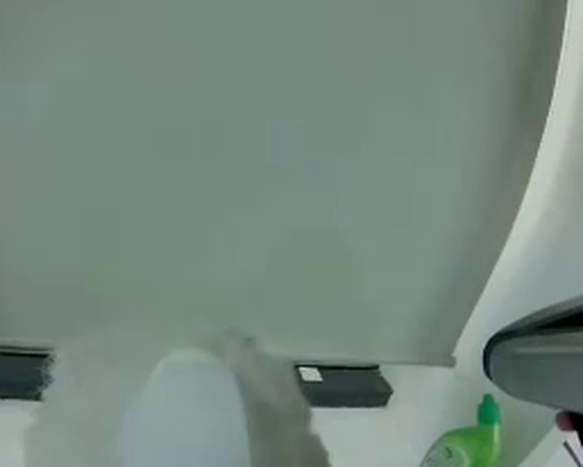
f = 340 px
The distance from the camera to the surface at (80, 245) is 30.6 cm.
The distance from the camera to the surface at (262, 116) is 33.1 cm.
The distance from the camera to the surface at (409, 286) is 43.6 cm.
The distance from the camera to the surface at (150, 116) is 30.0 cm.
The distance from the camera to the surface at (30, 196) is 27.8 cm.
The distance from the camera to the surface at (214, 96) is 31.3 cm.
